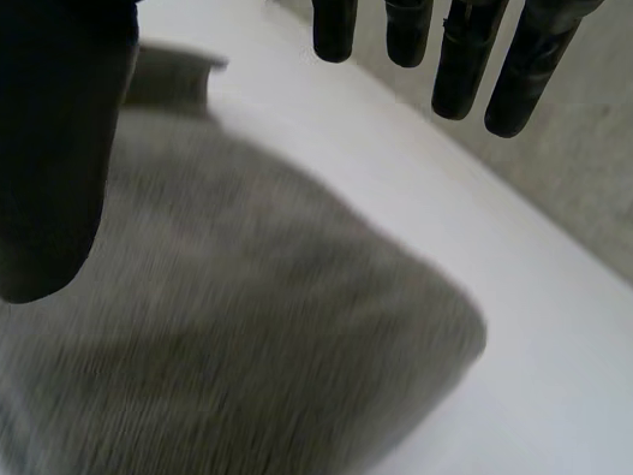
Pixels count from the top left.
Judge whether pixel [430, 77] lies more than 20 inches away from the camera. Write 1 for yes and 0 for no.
1

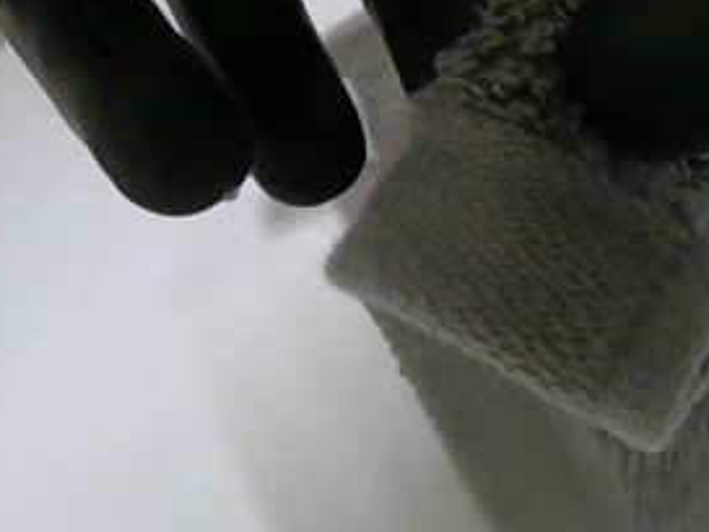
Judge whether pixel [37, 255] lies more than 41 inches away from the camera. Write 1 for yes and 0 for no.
0

